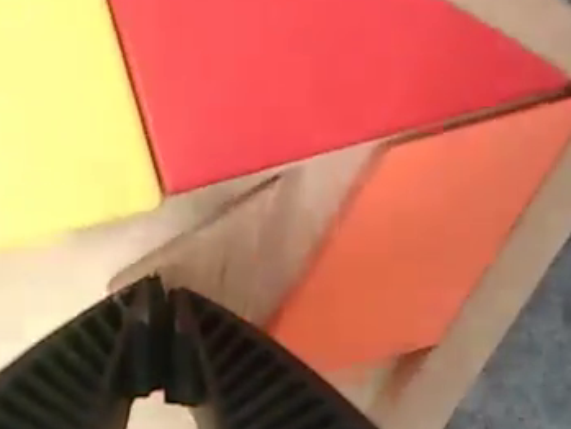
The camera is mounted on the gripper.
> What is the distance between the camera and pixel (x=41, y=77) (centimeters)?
~11.6 cm
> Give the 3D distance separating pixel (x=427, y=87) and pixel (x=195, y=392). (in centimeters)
~6.2 cm
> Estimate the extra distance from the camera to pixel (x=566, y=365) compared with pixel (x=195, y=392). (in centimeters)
~3.8 cm
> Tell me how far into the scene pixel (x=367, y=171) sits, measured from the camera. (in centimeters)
~13.0 cm
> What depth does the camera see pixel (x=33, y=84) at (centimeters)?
~11.6 cm
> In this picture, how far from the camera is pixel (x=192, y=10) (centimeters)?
~11.8 cm
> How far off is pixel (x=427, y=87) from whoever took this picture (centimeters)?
~12.6 cm
